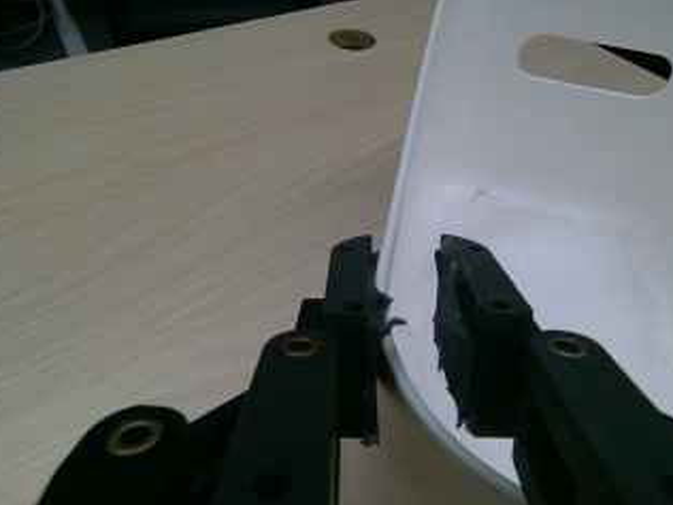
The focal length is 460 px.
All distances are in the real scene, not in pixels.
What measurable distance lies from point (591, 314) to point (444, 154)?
12.8 cm

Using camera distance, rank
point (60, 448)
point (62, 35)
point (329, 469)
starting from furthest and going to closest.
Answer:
point (62, 35)
point (60, 448)
point (329, 469)

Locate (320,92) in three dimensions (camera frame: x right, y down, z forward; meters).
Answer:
(-0.013, -0.142, 0.414)

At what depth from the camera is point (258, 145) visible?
35.8cm

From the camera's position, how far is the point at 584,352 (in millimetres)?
69

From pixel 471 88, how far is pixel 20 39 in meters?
2.168

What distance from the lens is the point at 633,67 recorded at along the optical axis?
1.576 feet

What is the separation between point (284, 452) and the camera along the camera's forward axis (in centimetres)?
5.4

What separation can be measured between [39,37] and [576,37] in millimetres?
2181

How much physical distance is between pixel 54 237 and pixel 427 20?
450mm

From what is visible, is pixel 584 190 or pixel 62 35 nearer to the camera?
pixel 584 190

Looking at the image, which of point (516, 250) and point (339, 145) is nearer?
point (516, 250)

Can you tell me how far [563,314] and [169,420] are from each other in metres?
0.233

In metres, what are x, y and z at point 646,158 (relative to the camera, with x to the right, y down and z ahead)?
(0.188, -0.057, 0.267)

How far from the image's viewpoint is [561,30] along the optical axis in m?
0.243

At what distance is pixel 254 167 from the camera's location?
0.341 meters

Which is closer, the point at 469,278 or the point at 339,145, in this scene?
the point at 469,278

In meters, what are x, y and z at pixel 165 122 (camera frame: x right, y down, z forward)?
(-0.135, -0.103, 0.374)

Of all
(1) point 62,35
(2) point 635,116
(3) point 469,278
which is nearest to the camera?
(3) point 469,278

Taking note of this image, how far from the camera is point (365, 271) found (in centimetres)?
9.4

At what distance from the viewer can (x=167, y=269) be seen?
0.276m

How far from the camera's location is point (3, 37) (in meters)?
1.861
